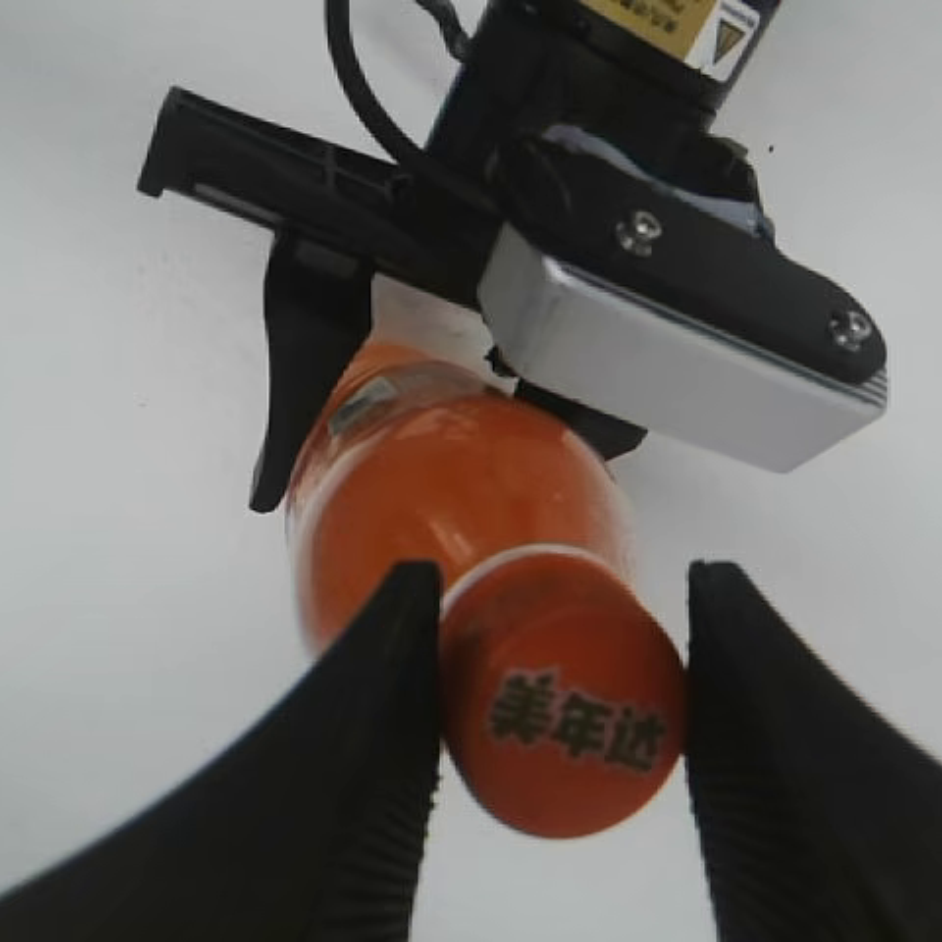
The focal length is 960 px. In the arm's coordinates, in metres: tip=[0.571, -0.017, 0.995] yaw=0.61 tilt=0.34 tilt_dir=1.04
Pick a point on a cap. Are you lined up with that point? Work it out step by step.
Cap: pixel (564, 725)
Spot straight below the gripper: (568, 637)
Error right in the picture ≈ -0.003 m
Error up in the picture ≈ -0.008 m
Picture right, in the arm's axes = (cos(yaw), sin(yaw)) = (cos(0.61), sin(0.61)) = (0.820, 0.573)
Picture up, in the arm's axes = (-sin(yaw), cos(yaw)) = (-0.573, 0.820)
Move = error right * picture right + error up * picture up = -0.003 * (0.820, 0.573) + (-0.008) * (-0.573, 0.820) = (0.002, -0.008) m
Target = tip + move = (0.571, -0.017) + (0.002, -0.008) = (0.573, -0.025) m
Distance to move = sqrt(0.002^2 + (-0.008)^2) = 0.008 m
Lined up (within 0.02 m)? 0.008 < 0.02, so yes
